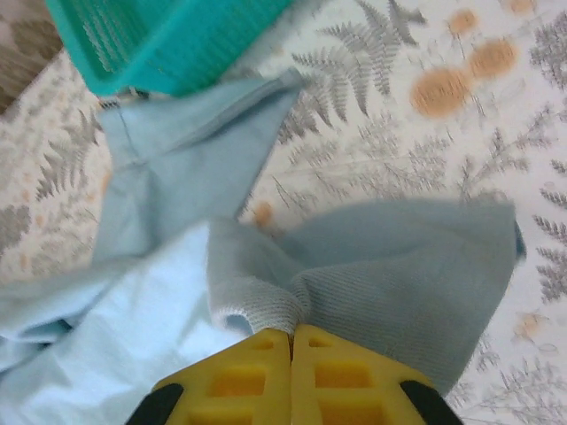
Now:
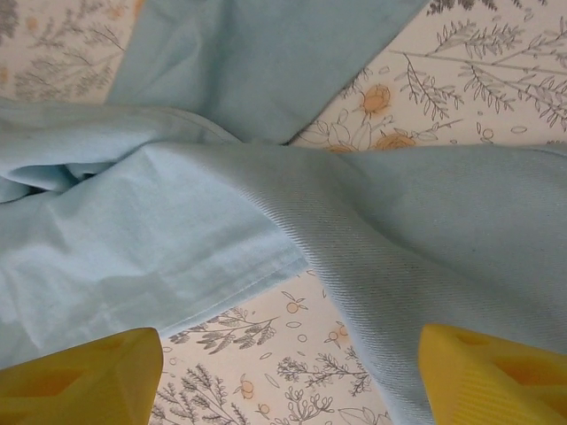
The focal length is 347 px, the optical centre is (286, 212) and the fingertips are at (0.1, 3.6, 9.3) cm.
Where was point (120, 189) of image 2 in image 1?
[96, 323]
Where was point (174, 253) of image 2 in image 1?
[150, 361]
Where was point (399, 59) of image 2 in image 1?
[269, 180]
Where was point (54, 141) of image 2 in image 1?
[44, 303]
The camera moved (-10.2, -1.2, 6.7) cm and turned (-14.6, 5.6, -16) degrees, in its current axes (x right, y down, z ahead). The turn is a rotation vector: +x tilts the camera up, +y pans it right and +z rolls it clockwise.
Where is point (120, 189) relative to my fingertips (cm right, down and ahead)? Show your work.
In image 1: (96, 323)
Lens distortion: small
With the camera's turn undone = (96, 323) rotated by (14.6, -5.6, 16) degrees = (44, 174)
Shift in x = 44 - 120 = -76 px
Pixels from centre = 44 - 286 = -242 px
Depth = (focal length * move right - pixels from centre * move ahead) / shift = (347 * (-10.2) - (-242) * 6.7) / (-76) = (-3539.4 - (-1621.4)) / (-76) = -1918 / (-76) = 25.2 cm
Right of the camera = (x - centre x) * depth / focal length = (120 - 286) * 25.2 / 347 = -12.1 cm
Down from the camera = (y - centre y) * depth / focal length = (189 - 212) * 25.2 / 347 = -1.7 cm
Offset = (right, down, depth) - fingertips = (-12.1, -1.7, 25.2) - (0.1, 3.6, 9.3) = (-12.2, -5.3, 15.9) cm
Between the fingers? no
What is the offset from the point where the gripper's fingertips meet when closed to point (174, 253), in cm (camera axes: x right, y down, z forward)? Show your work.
In image 1: (150, 361)
Lens distortion: small
With the camera's turn undone = (150, 361) rotated by (14.6, -5.6, 16) degrees = (95, 224)
Shift in x = 95 - 174 = -79 px
Pixels from centre = 95 - 286 = -191 px
Depth = (focal length * move right - pixels from centre * move ahead) / shift = (347 * (-10.2) - (-191) * 6.7) / (-79) = (-3539.4 - (-1279.7)) / (-79) = -2259.7 / (-79) = 28.6 cm
Right of the camera = (x - centre x) * depth / focal length = (174 - 286) * 28.6 / 347 = -9.2 cm
Down from the camera = (y - centre y) * depth / focal length = (253 - 212) * 28.6 / 347 = 3.4 cm
Offset = (right, down, depth) - fingertips = (-9.2, 3.4, 28.6) - (0.1, 3.6, 9.3) = (-9.3, -0.2, 19.3) cm
Between the fingers? no
